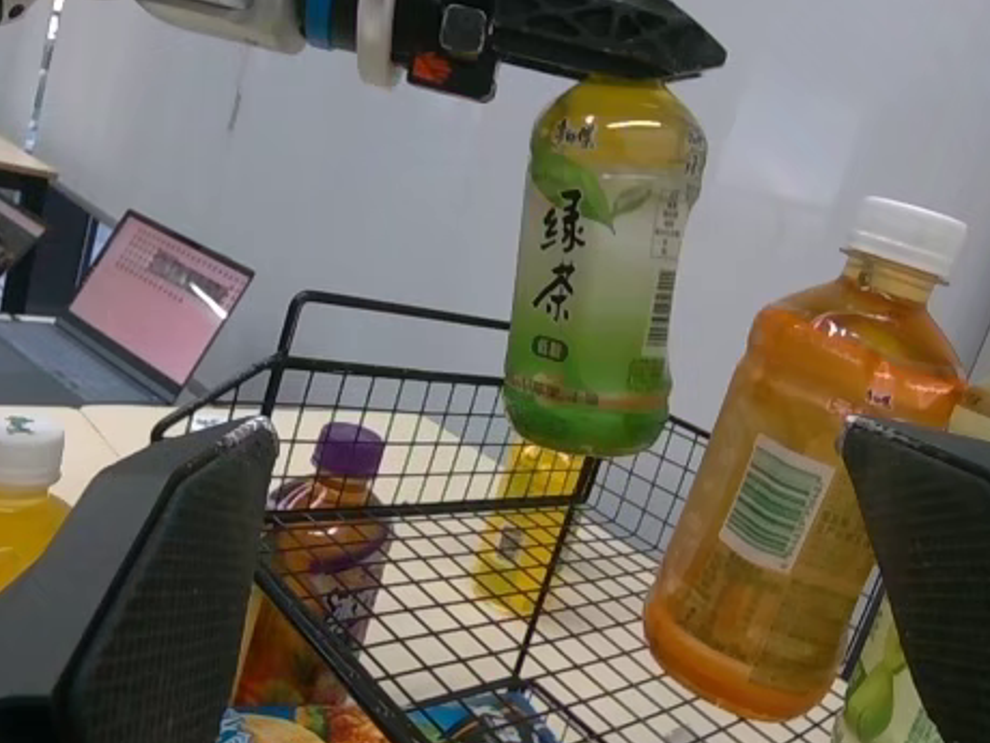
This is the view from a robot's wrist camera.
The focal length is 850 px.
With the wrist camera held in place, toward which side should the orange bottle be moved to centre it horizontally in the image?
left
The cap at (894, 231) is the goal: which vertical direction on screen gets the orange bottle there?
up
